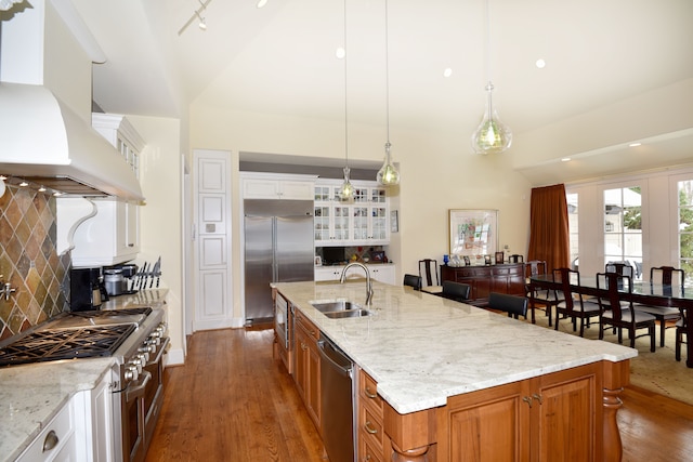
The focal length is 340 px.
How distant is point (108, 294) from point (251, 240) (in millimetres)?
2330

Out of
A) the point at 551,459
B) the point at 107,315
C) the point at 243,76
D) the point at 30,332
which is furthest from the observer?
the point at 243,76

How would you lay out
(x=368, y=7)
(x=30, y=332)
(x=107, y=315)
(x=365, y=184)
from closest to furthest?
(x=30, y=332), (x=107, y=315), (x=368, y=7), (x=365, y=184)

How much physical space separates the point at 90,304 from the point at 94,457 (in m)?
1.53

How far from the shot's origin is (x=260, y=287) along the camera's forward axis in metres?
5.27

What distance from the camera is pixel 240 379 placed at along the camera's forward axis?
3330mm

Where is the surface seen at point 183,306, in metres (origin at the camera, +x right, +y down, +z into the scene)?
(-1.81, 0.84, 3.80)

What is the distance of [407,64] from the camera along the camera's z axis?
467 cm

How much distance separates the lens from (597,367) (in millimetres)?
1575

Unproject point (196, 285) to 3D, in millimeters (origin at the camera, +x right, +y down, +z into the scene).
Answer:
(-2184, 788, 4992)

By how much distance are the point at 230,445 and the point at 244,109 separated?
4343 millimetres

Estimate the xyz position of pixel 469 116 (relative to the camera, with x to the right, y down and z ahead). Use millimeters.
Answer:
(2181, -2036, 6082)

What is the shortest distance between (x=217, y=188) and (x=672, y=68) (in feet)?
20.0

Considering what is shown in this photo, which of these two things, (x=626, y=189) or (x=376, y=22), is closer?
(x=376, y=22)

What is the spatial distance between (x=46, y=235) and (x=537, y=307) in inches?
270

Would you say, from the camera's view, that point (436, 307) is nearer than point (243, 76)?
Yes

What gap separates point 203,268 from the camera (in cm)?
502

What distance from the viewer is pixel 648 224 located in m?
5.60

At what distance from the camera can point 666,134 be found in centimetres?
448

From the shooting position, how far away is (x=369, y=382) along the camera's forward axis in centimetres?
146

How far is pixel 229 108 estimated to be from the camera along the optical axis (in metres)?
5.02

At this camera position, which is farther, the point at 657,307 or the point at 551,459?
the point at 657,307

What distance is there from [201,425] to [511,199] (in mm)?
6813
